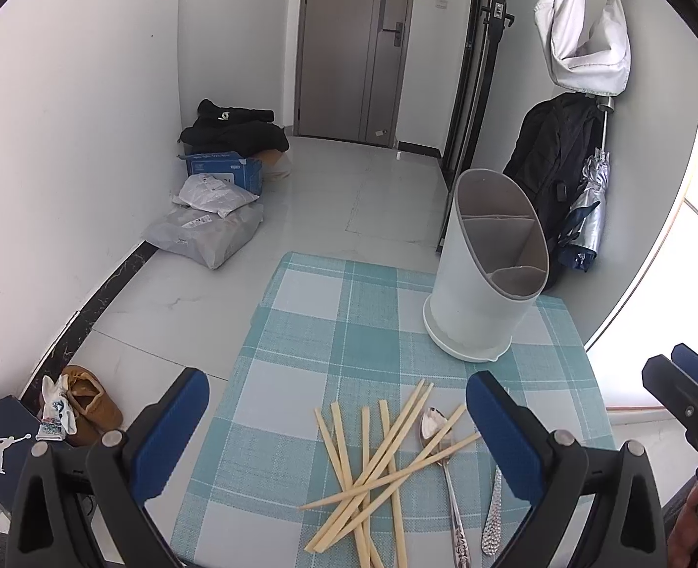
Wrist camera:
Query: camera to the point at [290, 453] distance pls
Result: 215 mm
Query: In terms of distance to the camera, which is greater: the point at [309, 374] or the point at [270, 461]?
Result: the point at [309, 374]
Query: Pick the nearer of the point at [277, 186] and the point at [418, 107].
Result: the point at [277, 186]
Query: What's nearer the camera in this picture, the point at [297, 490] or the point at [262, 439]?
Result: the point at [297, 490]
